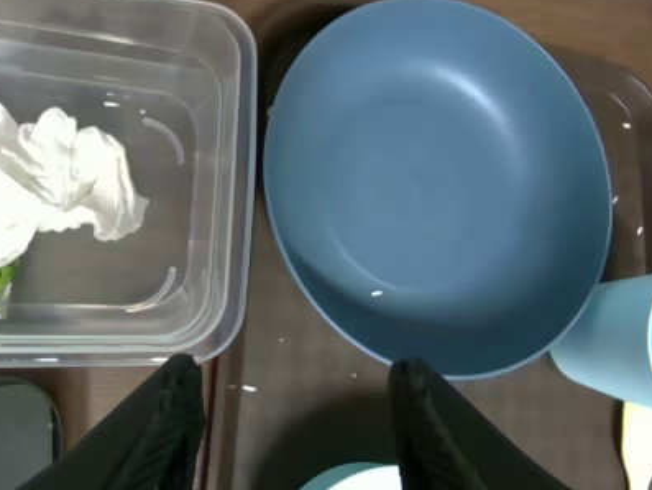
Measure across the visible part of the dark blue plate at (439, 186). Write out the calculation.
Physical span ≈ 20.0 cm
Edges: (308, 43), (566, 329)
Span in pixels = √((566 − 308)² + (329 − 43)²) = 385 px
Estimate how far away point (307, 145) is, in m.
0.300
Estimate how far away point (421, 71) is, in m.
0.327
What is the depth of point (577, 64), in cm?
36.6
